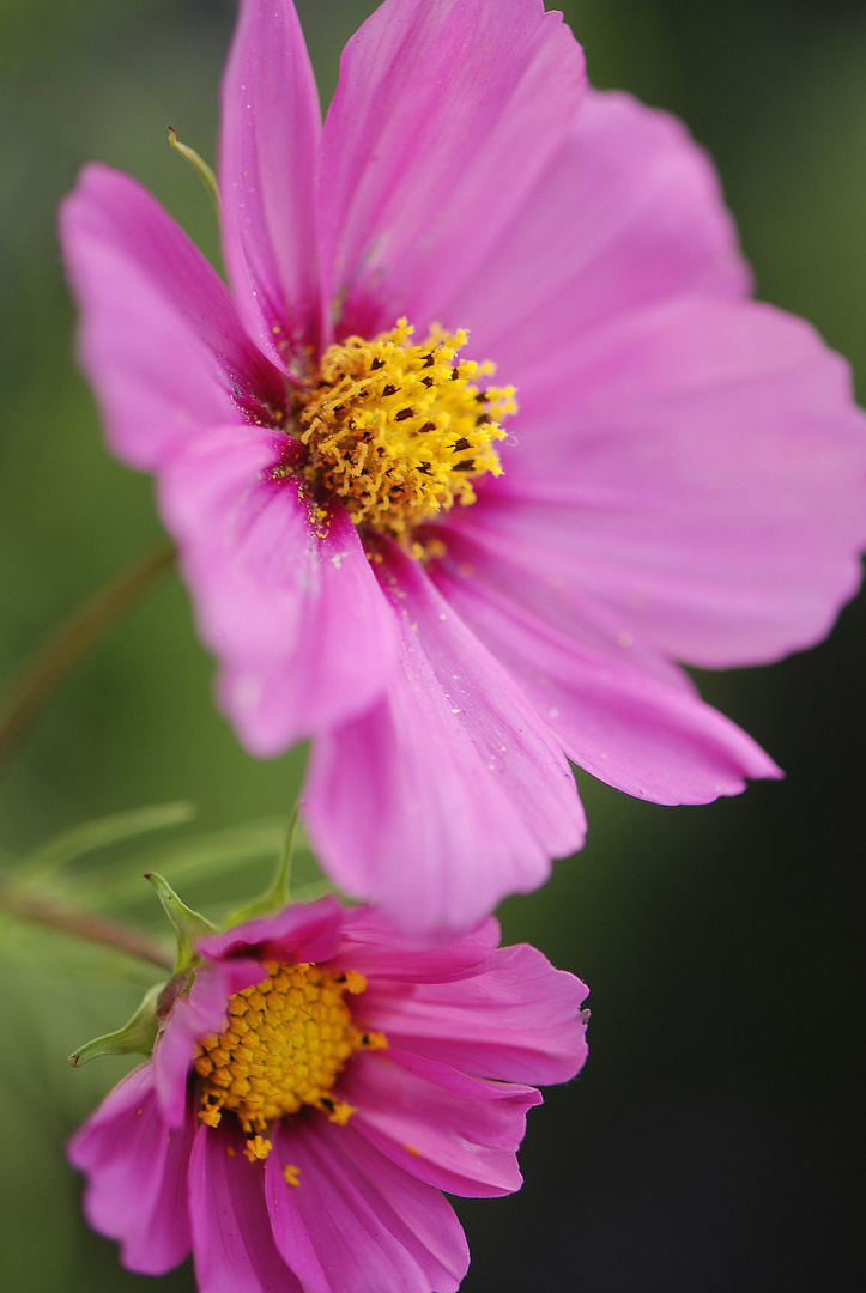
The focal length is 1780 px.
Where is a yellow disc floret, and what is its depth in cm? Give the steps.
Position in the image: (401, 429)
Edge pixels: (308, 465), (510, 387)
Apparent span = sqrt((510 - 308)^2 + (465 - 387)^2) = 217 px
Real span ≈ 1.7 cm
Distance from the camera = focal length * real span / apparent span = 1780 * 1.7 / 217 = 13.9 cm
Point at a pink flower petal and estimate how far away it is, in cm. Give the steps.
Position in the image: (442, 777)
Edge pixels: (416, 563), (449, 922)
Apparent span = sqrt((449 - 416)^2 + (922 - 563)^2) = 361 px
Real span ≈ 2.3 cm
Distance from the camera = focal length * real span / apparent span = 1780 * 2.3 / 361 = 11.3 cm
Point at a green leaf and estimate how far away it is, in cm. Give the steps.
Position in the image: (101, 837)
Edge pixels: (16, 869), (193, 805)
Apparent span = sqrt((193 - 16)^2 + (869 - 805)^2) = 188 px
Real span ≈ 1.6 cm
Distance from the camera = focal length * real span / apparent span = 1780 * 1.6 / 188 = 15.1 cm
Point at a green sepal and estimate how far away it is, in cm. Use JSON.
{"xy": [274, 887], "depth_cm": 12.4}
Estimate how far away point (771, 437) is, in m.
0.152
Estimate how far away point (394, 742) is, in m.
0.114
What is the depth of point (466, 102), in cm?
13.2
